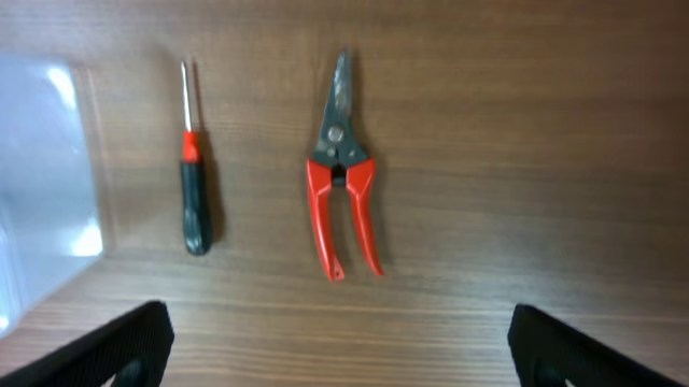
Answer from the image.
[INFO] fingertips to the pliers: 17.2cm
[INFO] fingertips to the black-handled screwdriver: 20.5cm
